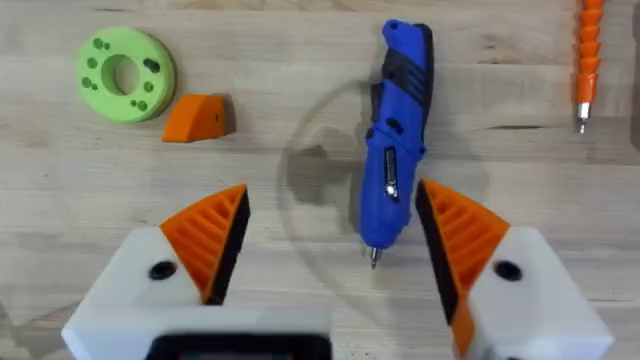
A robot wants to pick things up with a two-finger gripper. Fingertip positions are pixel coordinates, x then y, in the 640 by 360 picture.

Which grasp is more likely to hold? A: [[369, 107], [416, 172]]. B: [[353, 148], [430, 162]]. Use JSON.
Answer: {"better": "B", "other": "slips"}

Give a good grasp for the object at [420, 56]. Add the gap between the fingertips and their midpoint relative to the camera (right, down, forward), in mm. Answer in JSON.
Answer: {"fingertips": [[353, 135], [435, 142]], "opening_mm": 77, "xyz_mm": [66, -34, 345]}

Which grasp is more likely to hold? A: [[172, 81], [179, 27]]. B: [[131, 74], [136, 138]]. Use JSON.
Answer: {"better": "B", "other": "finger_hits_object"}

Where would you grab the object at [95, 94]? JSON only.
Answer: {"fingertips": [[130, 73], [136, 19]]}

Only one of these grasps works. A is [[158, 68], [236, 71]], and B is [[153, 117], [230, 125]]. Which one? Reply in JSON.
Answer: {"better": "B", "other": "misses"}

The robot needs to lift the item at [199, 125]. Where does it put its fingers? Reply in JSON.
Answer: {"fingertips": [[189, 87], [193, 153]]}

